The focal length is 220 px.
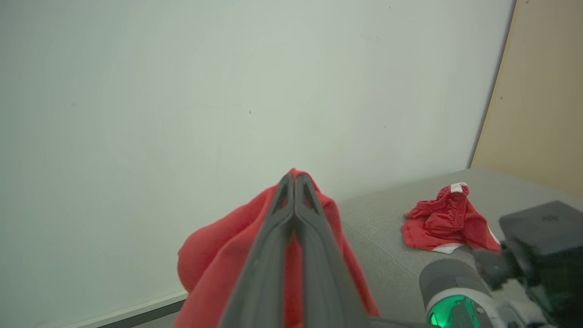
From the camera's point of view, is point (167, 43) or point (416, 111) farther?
point (416, 111)

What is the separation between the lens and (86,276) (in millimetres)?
509

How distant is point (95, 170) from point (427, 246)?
0.748 meters

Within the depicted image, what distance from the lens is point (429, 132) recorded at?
1042mm

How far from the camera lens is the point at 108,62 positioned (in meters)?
0.418

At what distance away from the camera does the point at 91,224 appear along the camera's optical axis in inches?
19.14

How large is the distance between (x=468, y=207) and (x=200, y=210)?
2.129 feet

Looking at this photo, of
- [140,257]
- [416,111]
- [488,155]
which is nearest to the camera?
[140,257]

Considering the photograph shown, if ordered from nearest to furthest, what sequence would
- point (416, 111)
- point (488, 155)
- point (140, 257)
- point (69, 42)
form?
1. point (69, 42)
2. point (140, 257)
3. point (416, 111)
4. point (488, 155)

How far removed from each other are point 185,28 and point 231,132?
24.9 centimetres

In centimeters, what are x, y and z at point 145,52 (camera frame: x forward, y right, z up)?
(44.3, -31.1, 25.2)

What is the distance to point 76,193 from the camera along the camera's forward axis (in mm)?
455

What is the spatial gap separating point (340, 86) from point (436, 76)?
526 mm

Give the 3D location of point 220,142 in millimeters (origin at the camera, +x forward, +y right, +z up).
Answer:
(581, -192, 80)

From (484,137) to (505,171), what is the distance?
0.199m

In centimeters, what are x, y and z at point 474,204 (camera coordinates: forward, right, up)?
(67.9, 57.7, -10.0)

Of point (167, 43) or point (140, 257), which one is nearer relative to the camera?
point (167, 43)

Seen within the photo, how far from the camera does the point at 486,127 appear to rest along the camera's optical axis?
3.656ft

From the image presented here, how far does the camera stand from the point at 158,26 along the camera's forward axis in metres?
0.438

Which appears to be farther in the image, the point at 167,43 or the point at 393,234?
the point at 393,234

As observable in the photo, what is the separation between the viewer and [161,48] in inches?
17.85

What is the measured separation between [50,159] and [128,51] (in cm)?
27.2

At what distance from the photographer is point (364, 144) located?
0.849 meters
